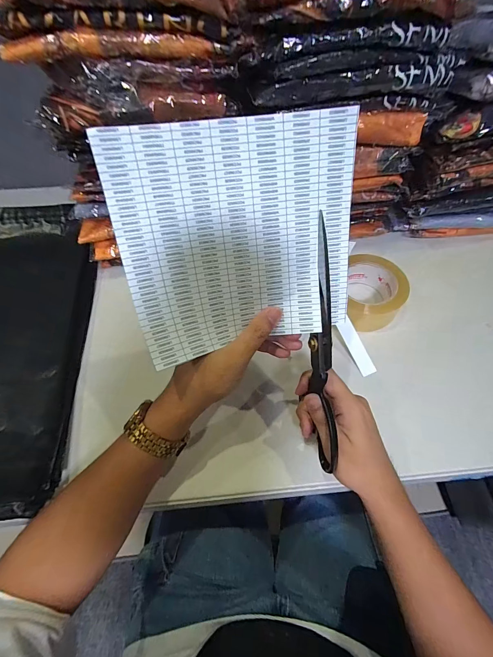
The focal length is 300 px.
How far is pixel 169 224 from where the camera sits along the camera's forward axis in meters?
0.236

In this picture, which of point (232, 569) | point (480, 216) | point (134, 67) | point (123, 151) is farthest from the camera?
point (480, 216)

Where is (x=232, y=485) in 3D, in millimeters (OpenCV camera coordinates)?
(-17, 186, 358)

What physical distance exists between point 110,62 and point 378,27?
273 mm

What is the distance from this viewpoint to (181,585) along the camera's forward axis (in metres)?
0.434

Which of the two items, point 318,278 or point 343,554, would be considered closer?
point 318,278

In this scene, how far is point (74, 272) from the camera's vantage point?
0.458 meters

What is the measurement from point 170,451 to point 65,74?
396mm

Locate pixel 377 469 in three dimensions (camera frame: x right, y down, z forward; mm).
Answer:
(129, 139, 297)

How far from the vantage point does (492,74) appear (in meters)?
0.358

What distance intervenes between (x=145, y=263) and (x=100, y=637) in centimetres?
113.4

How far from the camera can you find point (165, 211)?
23.2cm

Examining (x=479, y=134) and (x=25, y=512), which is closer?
(x=25, y=512)

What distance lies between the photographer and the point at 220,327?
0.277 m

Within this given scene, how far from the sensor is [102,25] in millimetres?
288

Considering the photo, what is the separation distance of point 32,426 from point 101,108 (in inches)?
14.77

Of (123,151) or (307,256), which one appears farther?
(307,256)

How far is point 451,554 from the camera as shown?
90.0cm

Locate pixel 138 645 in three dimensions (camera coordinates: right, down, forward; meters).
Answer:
(-0.147, 0.433, 0.414)

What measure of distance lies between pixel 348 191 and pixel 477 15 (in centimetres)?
39.8

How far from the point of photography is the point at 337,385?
0.322 m

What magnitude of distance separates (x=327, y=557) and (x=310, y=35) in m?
0.660

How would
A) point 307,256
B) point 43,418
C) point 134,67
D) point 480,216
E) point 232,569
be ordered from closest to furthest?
1. point 307,256
2. point 134,67
3. point 43,418
4. point 232,569
5. point 480,216
